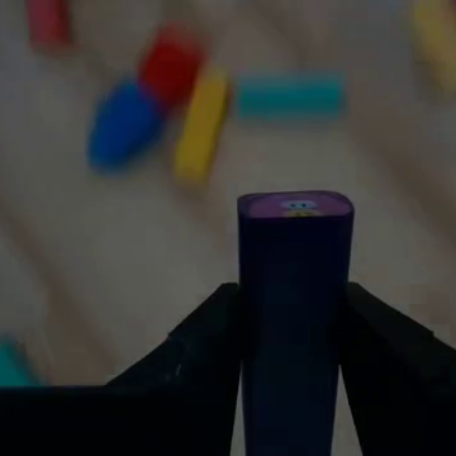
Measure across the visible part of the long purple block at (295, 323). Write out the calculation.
Real size: about 2.1 cm
Edge pixels: (246, 323), (338, 323)
Size in pixels = 338 - 246 = 92 px
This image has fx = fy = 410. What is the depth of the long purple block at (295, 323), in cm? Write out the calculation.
Distance = focal length * real size / size in pixels = 410 * 2.1 / 92 = 9.4 cm
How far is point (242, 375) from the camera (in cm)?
10.0
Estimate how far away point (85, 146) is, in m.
0.315
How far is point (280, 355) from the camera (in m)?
0.096
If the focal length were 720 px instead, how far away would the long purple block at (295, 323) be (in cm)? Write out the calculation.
Distance = focal length * real size / size in pixels = 720 * 2.1 / 92 = 16.4 cm
